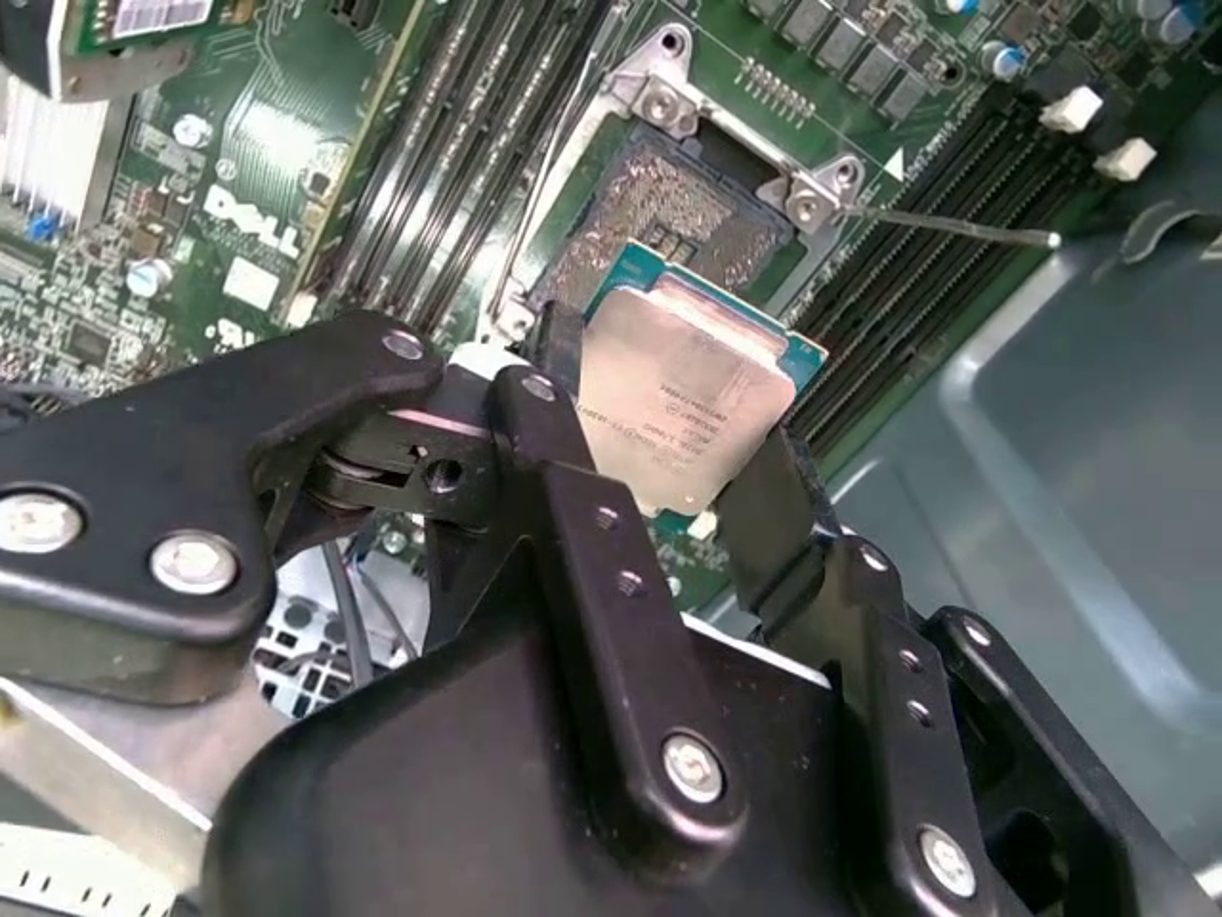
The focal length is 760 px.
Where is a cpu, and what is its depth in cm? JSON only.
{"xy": [697, 375], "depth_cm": 14.3}
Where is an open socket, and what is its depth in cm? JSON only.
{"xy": [669, 201], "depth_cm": 20.0}
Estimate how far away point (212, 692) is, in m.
0.062
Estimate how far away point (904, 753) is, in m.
0.077
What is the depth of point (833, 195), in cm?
19.8
